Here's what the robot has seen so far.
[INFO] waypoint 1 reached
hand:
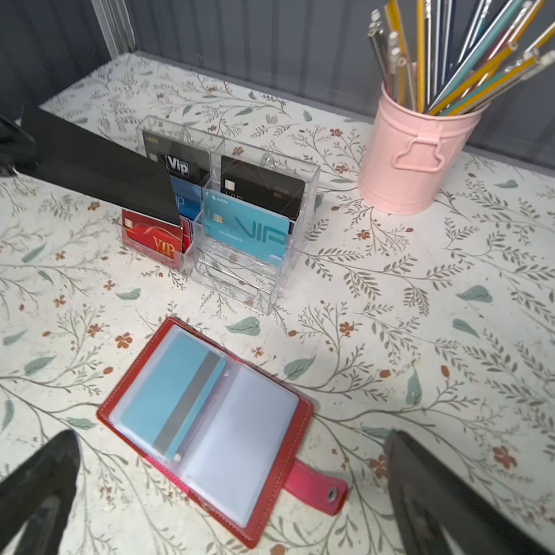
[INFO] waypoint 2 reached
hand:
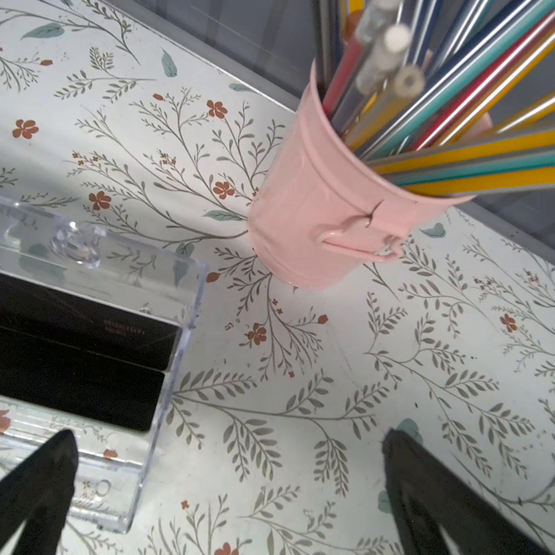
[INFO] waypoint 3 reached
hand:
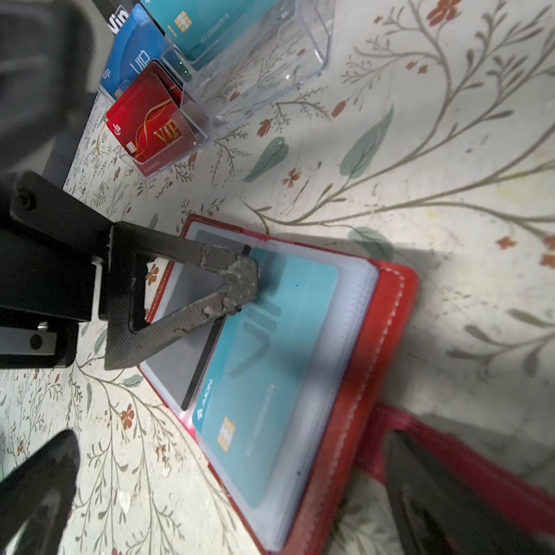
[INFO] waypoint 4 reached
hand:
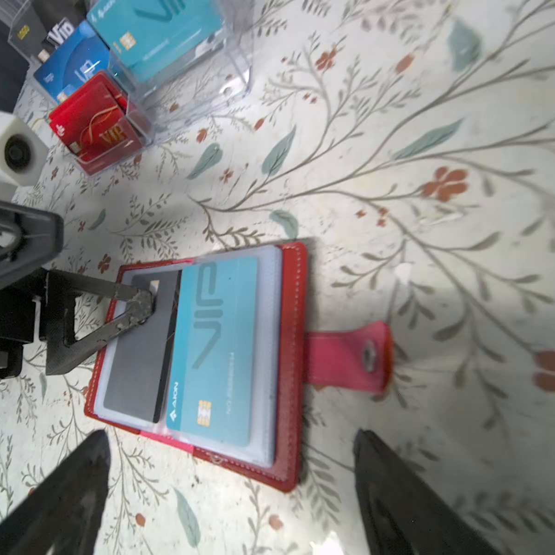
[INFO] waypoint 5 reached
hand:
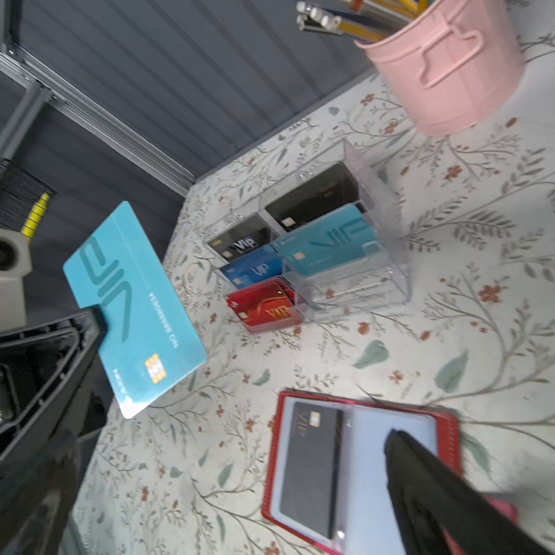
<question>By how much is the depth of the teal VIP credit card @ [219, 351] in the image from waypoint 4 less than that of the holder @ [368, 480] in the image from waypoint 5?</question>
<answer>6.5 centimetres.</answer>
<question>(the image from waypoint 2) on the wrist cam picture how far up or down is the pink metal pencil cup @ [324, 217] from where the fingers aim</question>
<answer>Up 4.0 centimetres.</answer>
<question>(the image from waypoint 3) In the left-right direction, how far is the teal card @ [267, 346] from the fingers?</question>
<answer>Right 1.5 centimetres.</answer>
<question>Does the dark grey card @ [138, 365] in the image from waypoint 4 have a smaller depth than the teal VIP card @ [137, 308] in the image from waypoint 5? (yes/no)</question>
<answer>No.</answer>
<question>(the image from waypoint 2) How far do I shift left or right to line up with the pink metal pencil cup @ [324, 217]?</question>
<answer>Right 4.8 centimetres.</answer>
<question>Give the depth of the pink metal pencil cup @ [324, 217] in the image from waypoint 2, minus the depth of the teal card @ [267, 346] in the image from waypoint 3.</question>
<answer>3.5 centimetres.</answer>
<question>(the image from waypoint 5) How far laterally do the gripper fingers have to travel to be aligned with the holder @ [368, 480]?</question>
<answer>Right 10.0 centimetres.</answer>
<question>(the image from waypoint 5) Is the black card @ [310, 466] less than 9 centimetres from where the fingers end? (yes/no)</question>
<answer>No.</answer>
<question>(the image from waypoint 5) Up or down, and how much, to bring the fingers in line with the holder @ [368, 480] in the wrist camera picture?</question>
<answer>Down 14.1 centimetres.</answer>
